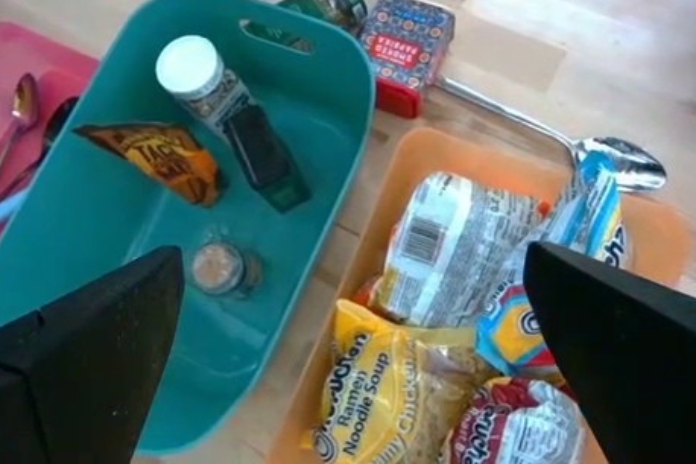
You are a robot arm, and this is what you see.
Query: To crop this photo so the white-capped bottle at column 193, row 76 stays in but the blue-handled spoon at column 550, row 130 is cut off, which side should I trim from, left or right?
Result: right
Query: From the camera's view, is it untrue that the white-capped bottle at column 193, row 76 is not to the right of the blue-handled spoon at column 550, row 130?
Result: no
